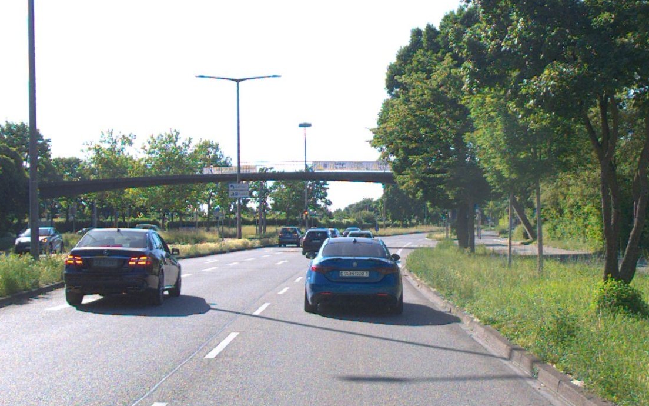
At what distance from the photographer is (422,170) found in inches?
2054

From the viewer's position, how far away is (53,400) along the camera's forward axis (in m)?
8.60

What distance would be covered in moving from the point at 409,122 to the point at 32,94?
67.1 ft

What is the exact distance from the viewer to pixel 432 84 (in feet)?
141

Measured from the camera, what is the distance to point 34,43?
1094 inches

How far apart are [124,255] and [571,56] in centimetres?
890

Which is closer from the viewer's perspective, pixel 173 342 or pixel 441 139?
pixel 173 342

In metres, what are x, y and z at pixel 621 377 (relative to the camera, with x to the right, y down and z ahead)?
(2.60, 1.46, 8.22)

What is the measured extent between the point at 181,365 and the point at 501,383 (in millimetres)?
3664

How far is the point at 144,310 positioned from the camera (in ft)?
59.7

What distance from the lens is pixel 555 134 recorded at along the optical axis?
82.2 ft

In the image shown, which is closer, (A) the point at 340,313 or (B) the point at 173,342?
(B) the point at 173,342

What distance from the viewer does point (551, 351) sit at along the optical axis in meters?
10.6

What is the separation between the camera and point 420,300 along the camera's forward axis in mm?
21540

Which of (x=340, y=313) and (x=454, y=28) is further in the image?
(x=340, y=313)

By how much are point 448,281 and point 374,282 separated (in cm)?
539

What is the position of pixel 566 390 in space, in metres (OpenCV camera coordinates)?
(2.38, 1.75, 9.20)

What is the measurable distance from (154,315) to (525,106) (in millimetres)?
7369

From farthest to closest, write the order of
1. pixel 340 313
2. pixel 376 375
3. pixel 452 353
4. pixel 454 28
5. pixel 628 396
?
pixel 340 313, pixel 454 28, pixel 452 353, pixel 376 375, pixel 628 396

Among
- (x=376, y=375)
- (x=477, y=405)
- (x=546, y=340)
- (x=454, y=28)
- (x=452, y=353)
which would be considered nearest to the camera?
(x=477, y=405)

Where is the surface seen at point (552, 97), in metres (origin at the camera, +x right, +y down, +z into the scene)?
(3.06, -1.35, 12.71)

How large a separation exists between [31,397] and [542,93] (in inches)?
295

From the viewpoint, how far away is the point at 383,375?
10362 mm
